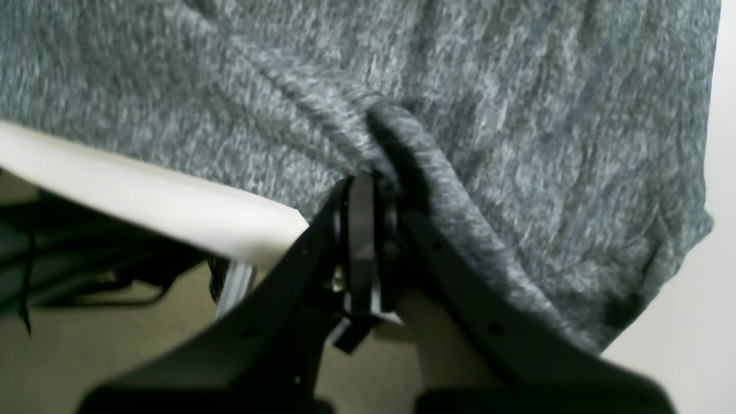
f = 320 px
Using depth, how far is the surface at column 455, row 349 from the surface at column 242, row 320 in mm? Answer: Close to 41 mm.
Estimate the camera's range to the surface at column 226, row 345. Give it in mm. Answer: 53 mm, roughly.
From the camera, how far is the surface at column 464, row 347 in mm? Answer: That's 58 mm.
Depth comparison between the surface at column 209, row 379 and the surface at column 290, row 283: which is farther? Answer: The surface at column 290, row 283, I'd say.
Tell me how far into the scene the surface at column 470, row 375 sits, measured from the camera. Give it in mm. Answer: It's roughly 58 mm from the lens.
please estimate depth for the surface at column 455, row 349
Give it in mm. Answer: Approximately 62 mm.
What depth does the camera see the surface at column 242, row 320 at in mm? Answer: 58 mm.
Please compute the straight-line distance between the surface at column 290, row 283 and the surface at column 226, row 345. Give it in mm. Answer: Straight line: 19 mm.
